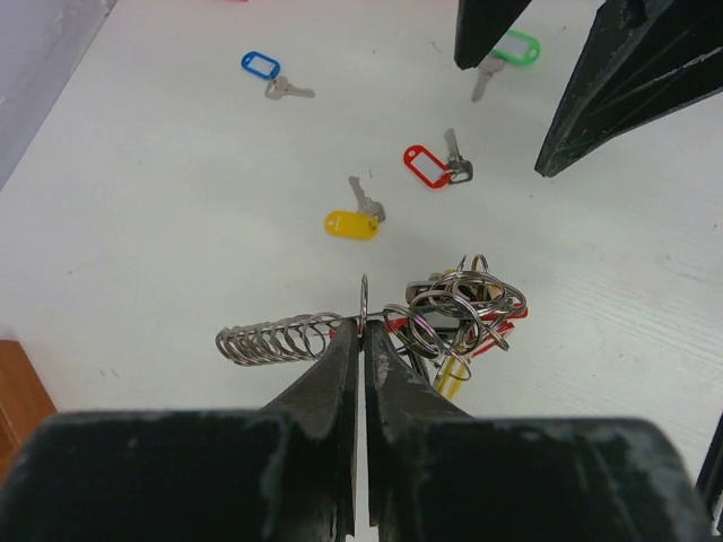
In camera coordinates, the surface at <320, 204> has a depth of 39.6 cm.
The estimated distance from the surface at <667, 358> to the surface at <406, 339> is 25.1 cm.
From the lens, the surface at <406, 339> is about 15.9 cm away.
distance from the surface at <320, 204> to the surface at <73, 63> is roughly 36.9 cm
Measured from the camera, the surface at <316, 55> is 43.5 cm away.
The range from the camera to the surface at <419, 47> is 41.1 cm.
